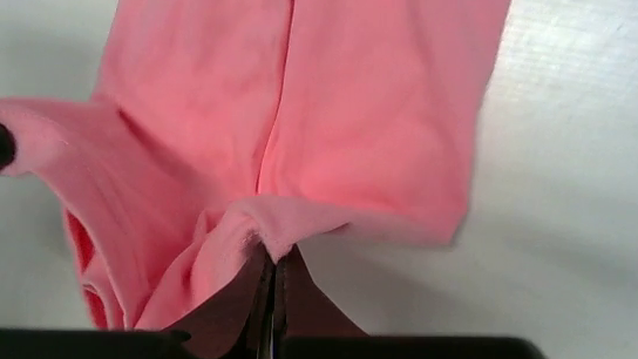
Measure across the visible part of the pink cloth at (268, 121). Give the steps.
Real size: about 18.4 cm
Edge pixels: (0, 121), (475, 121)
Size in pixels = 475 - 0 = 475 px
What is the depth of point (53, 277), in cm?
31.5
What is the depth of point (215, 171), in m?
0.24
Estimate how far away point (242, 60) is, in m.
0.23
